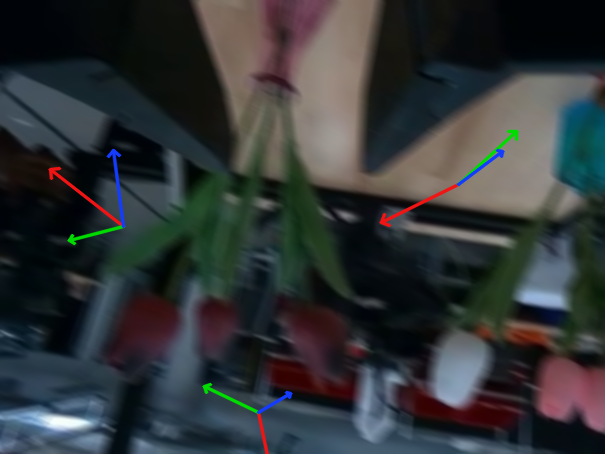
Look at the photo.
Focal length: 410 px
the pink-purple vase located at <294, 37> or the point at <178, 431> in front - The pink-purple vase located at <294, 37>.
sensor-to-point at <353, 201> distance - 81.0 cm.
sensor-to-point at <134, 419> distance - 74.3 cm.
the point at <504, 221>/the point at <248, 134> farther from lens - The point at <504, 221>.
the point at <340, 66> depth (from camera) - 46.7 cm.
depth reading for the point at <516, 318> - 256.0 cm.
